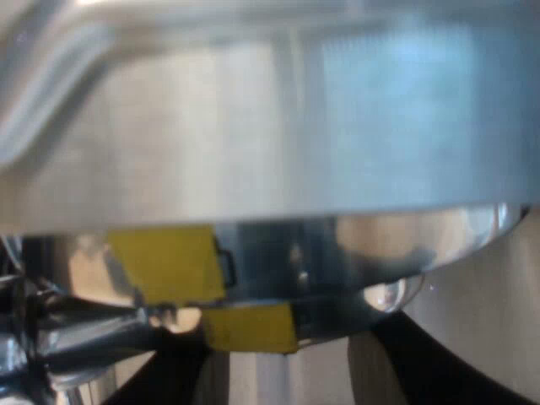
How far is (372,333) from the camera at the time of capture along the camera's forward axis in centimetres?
8.8

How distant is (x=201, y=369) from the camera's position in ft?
0.272

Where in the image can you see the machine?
[270,143]

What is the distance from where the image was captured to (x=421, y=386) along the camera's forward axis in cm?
7.2

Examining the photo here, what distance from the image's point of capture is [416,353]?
0.262 feet

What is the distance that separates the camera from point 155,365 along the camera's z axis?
0.269 feet
